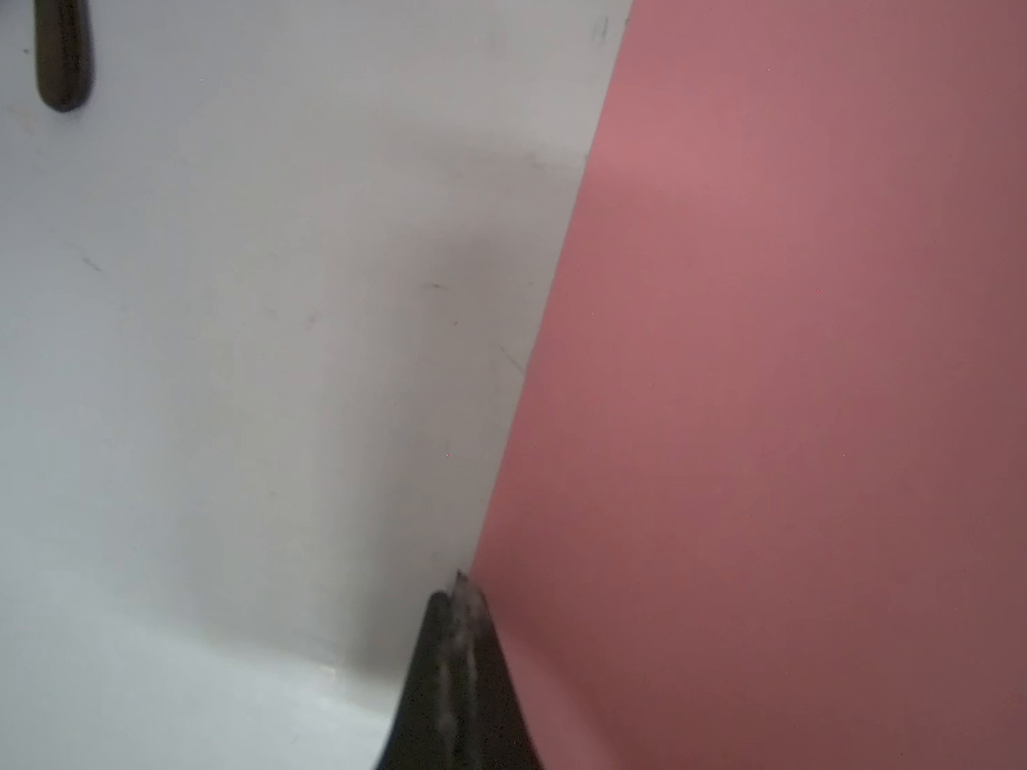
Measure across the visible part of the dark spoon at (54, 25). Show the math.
Physical span: about 1.0 cm
Opposite edges: (35, 27), (86, 24)
Apparent span = sqrt((86 - 35)^2 + (27 - 24)^2) = 51 px
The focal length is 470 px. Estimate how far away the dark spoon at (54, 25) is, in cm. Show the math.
Distance from the camera = focal length * physical span / apparent span = 470 * 1.0 / 51 = 9.2 cm
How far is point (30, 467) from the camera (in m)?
0.093
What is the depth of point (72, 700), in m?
0.094
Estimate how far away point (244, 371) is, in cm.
9.0
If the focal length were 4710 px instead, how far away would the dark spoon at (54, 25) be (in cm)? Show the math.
Distance from the camera = focal length * physical span / apparent span = 4710 * 1.0 / 51 = 92.4 cm
